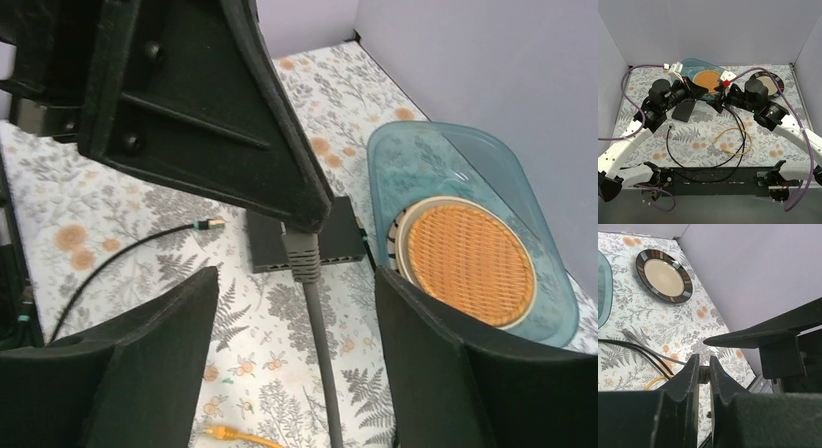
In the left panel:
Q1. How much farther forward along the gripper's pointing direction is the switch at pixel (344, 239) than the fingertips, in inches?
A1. Around 10 inches

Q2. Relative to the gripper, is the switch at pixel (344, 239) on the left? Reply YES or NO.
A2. NO

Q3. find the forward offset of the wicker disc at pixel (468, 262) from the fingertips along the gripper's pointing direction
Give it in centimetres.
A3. Around 21 centimetres

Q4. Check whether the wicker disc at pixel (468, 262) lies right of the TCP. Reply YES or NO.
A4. YES

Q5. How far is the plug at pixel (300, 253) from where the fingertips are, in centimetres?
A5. Around 1 centimetre

